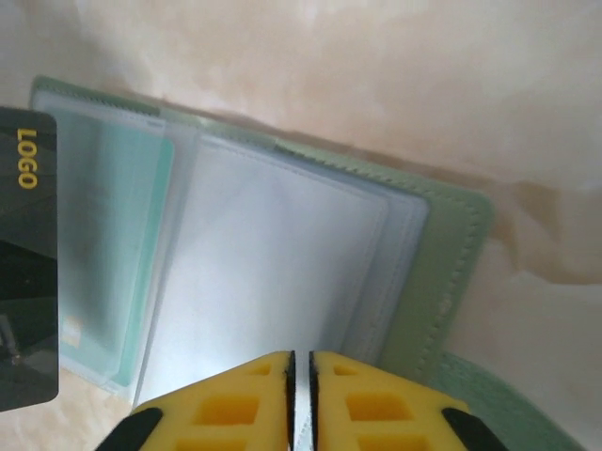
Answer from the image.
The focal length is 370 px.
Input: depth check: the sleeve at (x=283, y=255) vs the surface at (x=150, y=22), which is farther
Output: the surface at (x=150, y=22)
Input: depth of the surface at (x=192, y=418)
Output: 6.2 centimeters
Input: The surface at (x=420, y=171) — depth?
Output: 9.3 centimeters
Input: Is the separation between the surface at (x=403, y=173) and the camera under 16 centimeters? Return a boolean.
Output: true
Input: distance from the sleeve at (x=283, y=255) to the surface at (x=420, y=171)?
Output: 4.1 centimeters
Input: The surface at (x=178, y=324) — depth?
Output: 11.4 centimeters
